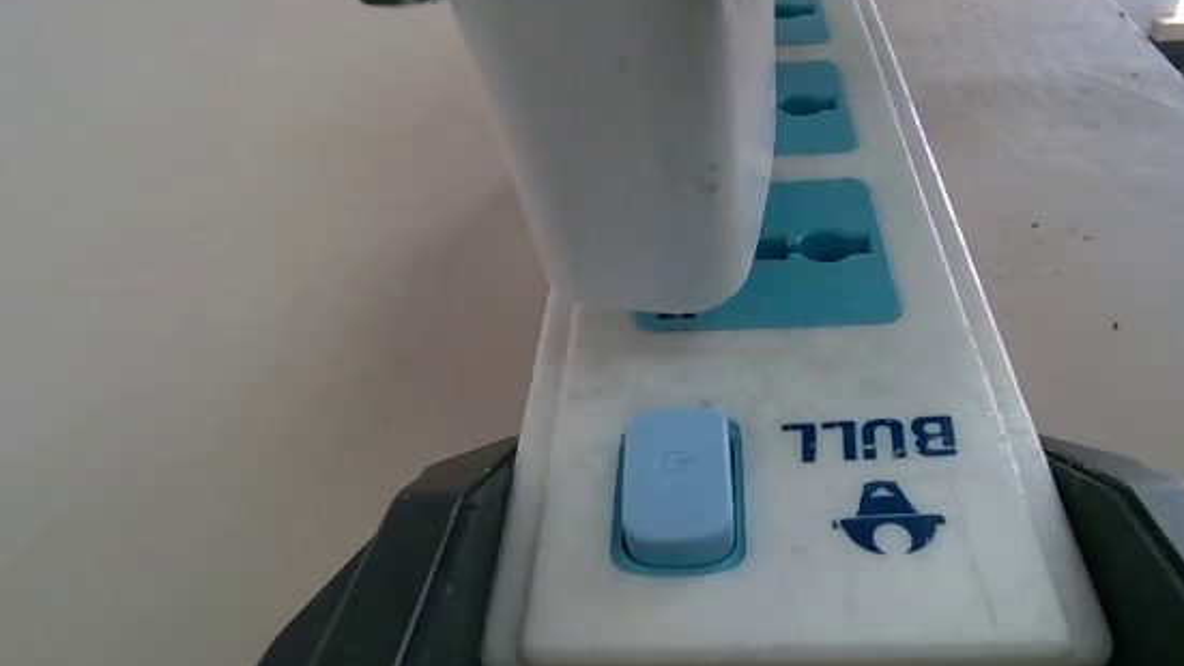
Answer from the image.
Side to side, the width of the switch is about 11 mm.
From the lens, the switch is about 87 mm away.
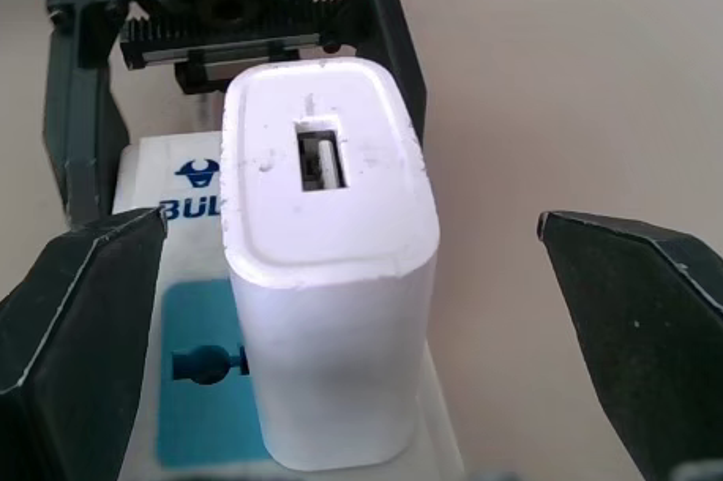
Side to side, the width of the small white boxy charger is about 25 mm.
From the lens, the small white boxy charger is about 82 mm away.
